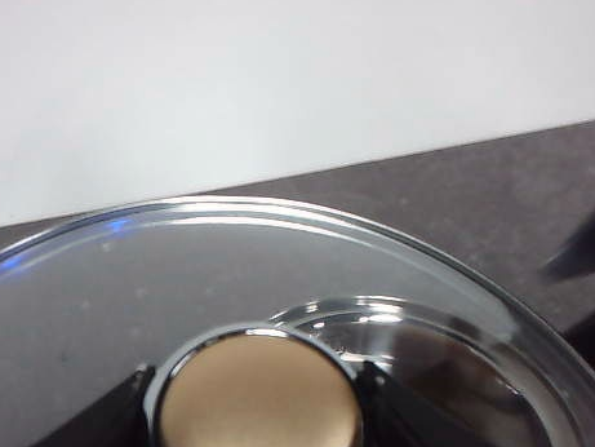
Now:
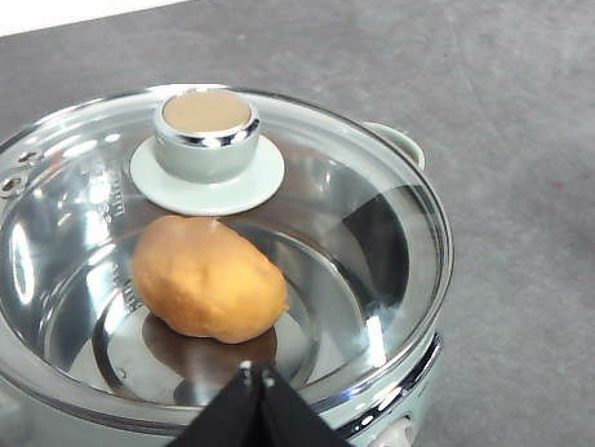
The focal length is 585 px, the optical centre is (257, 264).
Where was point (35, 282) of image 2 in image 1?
hidden
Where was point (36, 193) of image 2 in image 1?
hidden
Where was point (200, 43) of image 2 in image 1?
[368, 206]
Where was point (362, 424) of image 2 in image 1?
out of view
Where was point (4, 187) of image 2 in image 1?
hidden
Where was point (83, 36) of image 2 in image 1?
[271, 195]
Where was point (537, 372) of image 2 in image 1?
out of view
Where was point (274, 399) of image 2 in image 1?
on the gripper
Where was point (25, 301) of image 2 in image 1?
out of view
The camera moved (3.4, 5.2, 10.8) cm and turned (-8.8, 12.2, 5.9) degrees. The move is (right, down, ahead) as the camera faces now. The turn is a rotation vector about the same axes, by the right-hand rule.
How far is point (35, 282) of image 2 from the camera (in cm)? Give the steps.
Match in image 1: hidden, so can't triangulate
Depth by eye ≈ 31.2 cm
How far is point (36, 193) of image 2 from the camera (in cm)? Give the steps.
Match in image 1: hidden, so can't triangulate
Depth by eye ≈ 32.4 cm
